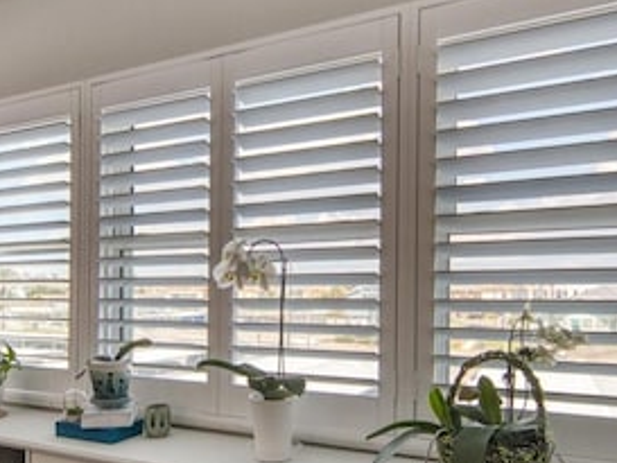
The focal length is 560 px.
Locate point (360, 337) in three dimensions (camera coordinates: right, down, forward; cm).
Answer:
(16, 35, 180)

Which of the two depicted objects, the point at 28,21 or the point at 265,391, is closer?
the point at 265,391

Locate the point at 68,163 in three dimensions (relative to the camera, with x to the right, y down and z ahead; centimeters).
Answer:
(-104, -28, 242)

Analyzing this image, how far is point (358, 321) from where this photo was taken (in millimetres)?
1810

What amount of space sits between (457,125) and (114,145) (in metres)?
1.37

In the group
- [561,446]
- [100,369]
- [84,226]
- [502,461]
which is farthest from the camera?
[84,226]

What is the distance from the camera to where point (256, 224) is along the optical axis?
202 centimetres

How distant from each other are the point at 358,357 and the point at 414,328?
20 cm

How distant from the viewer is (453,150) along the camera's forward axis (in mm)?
1733

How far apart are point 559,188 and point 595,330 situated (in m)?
0.40

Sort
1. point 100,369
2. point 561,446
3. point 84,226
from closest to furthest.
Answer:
point 561,446 → point 100,369 → point 84,226

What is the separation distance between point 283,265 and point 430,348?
1.83 ft

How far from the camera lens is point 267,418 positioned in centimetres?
166

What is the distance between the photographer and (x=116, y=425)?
1.94 meters

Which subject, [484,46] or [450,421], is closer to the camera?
[450,421]

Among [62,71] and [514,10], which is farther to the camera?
[62,71]

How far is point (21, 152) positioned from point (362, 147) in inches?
64.6

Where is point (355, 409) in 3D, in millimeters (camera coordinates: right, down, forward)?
(148, 583, 1787)

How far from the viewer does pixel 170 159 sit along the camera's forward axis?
2183mm

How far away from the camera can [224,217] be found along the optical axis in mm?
2061

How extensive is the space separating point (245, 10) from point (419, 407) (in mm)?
1554

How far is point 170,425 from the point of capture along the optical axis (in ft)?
6.60

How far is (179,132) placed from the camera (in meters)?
2.17
